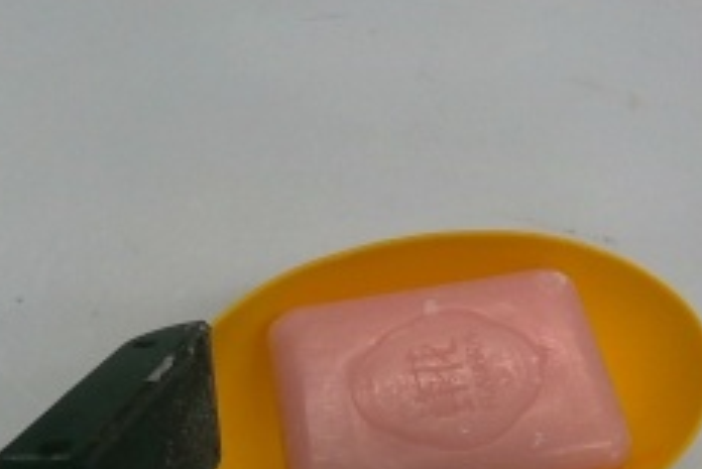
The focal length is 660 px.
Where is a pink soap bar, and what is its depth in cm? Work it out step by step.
Location: (449, 403)
Endpoints: (284, 430), (607, 376)
Size in pixels = √((607 - 284)² + (430 - 376)²) = 327 px
True size ≈ 7.4 cm
Depth = focal length · true size / size in pixels = 660 · 7.4 / 327 = 14.9 cm
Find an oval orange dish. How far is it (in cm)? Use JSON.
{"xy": [649, 331], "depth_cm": 16.4}
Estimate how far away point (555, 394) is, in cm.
14.7
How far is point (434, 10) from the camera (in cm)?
28.3
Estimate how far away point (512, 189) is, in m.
0.243
